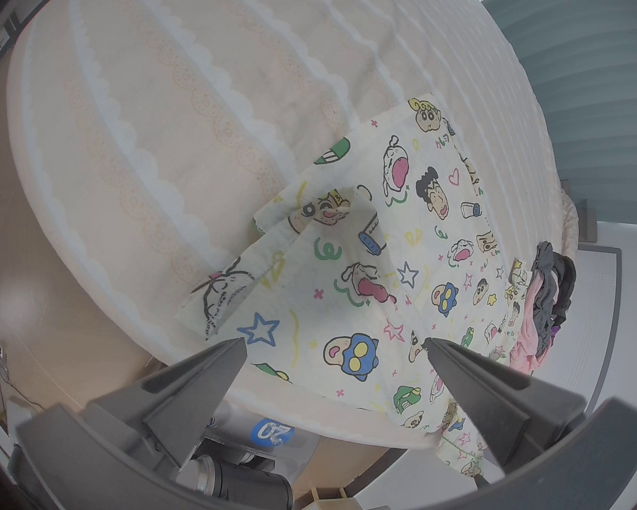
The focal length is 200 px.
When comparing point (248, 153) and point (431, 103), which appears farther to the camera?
point (431, 103)

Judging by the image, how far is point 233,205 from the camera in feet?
0.40

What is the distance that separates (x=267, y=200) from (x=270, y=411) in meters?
0.18

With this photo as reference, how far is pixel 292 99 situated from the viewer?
0.422ft

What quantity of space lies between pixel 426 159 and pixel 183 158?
222 mm

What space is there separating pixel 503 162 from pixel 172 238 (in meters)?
0.50

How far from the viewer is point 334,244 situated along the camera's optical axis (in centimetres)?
14.1

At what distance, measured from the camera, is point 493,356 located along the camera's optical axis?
305 mm

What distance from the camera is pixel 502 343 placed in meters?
0.32

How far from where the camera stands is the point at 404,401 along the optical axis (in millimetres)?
192

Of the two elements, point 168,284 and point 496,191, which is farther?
point 496,191

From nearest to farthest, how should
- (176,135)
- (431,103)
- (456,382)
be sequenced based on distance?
(456,382)
(176,135)
(431,103)

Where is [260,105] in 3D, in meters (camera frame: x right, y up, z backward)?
(-0.044, 0.108, -0.122)

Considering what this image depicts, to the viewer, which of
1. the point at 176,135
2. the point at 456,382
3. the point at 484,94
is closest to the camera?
the point at 456,382

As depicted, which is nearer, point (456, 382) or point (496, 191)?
point (456, 382)

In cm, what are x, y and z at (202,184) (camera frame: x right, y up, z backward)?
(-7.5, 4.5, -11.5)

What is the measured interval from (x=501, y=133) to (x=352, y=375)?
49.0 cm

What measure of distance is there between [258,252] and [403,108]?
0.20 metres

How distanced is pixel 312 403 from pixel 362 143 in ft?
0.79

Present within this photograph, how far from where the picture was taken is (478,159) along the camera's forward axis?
0.23 metres

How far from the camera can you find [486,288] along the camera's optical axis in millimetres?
263

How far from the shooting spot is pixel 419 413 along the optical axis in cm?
21.3

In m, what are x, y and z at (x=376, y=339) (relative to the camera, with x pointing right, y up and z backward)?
(0.050, -0.075, -0.164)
